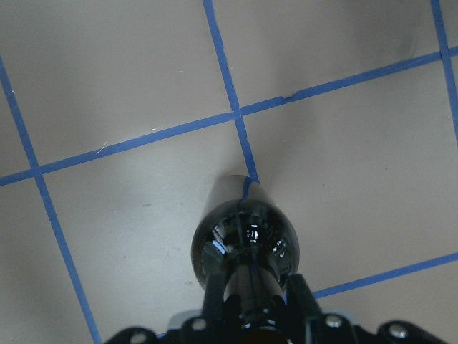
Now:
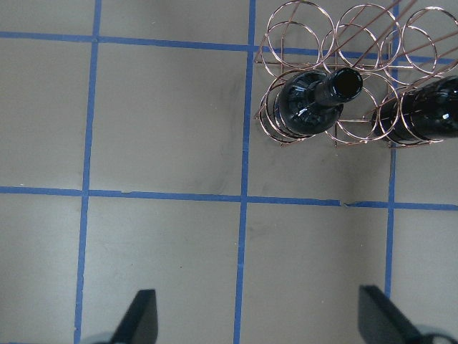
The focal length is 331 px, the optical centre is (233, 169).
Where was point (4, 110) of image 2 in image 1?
[94, 38]
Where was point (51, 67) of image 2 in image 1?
out of view
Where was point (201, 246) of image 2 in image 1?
[405, 135]
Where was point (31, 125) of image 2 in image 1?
[137, 46]
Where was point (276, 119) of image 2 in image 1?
out of view
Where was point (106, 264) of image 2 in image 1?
[292, 193]
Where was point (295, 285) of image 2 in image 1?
out of view
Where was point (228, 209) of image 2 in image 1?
[428, 74]
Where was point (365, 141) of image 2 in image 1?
out of view
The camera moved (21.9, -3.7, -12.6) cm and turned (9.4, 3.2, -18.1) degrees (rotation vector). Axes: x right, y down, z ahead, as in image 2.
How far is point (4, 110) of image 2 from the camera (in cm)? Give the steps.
Same point in image 1: (94, 38)
Lens distortion: small
Without the rotation = (94, 38) rotated by (-9.4, -3.2, 18.1) degrees = (119, 57)
Parallax in x = 119 - 4 = 115 px
Pixels from centre = 119 - 233 = -114 px
Depth = (focal length · move right - pixels from centre · move ahead) / parallax = (331 · 21.9 - (-114) · (-12.6)) / 115 = (7248.9 - 1436.4) / 115 = 5812.5 / 115 = 50.5 cm
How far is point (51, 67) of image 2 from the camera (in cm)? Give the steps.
Same point in image 1: out of view, so can't triangulate
Depth by eye ≈ 50.6 cm
